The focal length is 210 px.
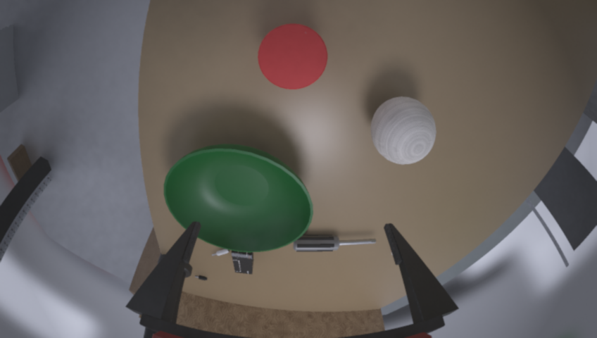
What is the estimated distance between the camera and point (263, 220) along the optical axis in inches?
11.78

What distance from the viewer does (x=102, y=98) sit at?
2.891 feet

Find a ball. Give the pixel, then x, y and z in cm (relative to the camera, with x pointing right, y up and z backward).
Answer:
[403, 130], at (8.7, 3.2, -16.2)

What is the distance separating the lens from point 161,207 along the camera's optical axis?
30.0 cm

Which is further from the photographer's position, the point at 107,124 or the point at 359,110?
the point at 107,124

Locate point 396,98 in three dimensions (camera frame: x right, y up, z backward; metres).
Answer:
(0.090, 0.064, -0.175)

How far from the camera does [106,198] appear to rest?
1425 mm

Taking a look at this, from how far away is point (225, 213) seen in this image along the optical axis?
0.964 feet

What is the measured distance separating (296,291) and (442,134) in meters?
0.535

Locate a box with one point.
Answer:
(243, 262)

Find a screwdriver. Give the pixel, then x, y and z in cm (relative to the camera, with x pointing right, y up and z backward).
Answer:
(324, 243), at (4.3, -12.1, -33.1)

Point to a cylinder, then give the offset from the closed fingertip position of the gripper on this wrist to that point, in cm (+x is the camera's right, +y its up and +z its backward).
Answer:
(292, 56), offset (-0.1, 11.4, -2.3)

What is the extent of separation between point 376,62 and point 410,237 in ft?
1.159

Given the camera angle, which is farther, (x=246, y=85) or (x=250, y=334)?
(x=250, y=334)

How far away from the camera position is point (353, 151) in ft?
0.804

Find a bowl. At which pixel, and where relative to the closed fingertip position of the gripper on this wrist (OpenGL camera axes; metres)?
(239,198), offset (-0.078, -0.007, -0.166)

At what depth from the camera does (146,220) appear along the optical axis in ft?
5.258

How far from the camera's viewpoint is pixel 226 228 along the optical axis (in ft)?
0.967

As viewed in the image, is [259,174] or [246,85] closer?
[246,85]

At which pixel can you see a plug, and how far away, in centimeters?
[221, 252], 37.2 centimeters

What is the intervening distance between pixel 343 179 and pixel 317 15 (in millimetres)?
196

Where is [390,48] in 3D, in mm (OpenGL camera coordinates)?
(89, 117, -170)

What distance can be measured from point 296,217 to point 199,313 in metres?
0.603
